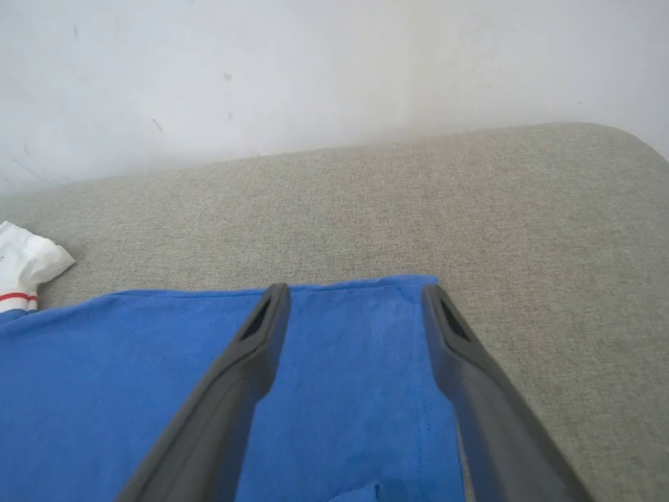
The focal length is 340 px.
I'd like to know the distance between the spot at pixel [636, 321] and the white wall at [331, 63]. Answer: roughly 38.7 centimeters
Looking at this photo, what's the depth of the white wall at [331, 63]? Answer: 40.5 centimeters from the camera.
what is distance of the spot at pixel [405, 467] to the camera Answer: 15.8 centimeters or so.
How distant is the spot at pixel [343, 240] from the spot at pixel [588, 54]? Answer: That's roughly 37.9 centimeters.
